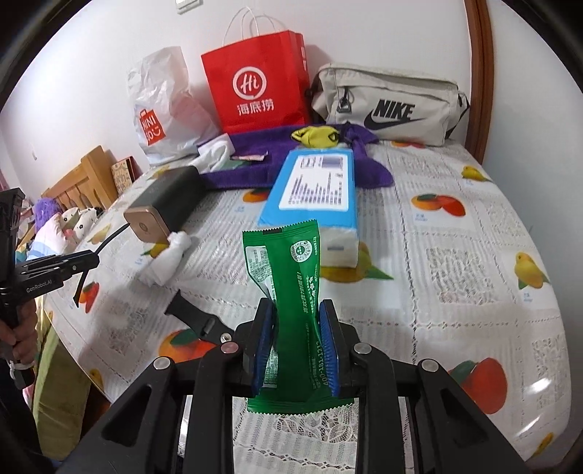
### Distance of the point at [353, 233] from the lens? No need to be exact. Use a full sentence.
Relative to the camera, the point at [353, 233] sits at a depth of 18 cm.

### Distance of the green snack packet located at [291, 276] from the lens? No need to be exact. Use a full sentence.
Relative to the camera, the green snack packet located at [291, 276] sits at a depth of 13 cm.

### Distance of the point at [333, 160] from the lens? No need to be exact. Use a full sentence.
Relative to the camera, the point at [333, 160] sits at a depth of 26 cm.

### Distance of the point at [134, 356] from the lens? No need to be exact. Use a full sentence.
Relative to the camera, the point at [134, 356] sits at a depth of 17 cm.

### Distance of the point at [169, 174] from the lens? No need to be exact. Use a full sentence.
Relative to the camera, the point at [169, 174] sits at a depth of 31 cm.

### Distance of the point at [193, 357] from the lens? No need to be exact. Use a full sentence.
Relative to the camera, the point at [193, 357] sits at a depth of 17 cm.

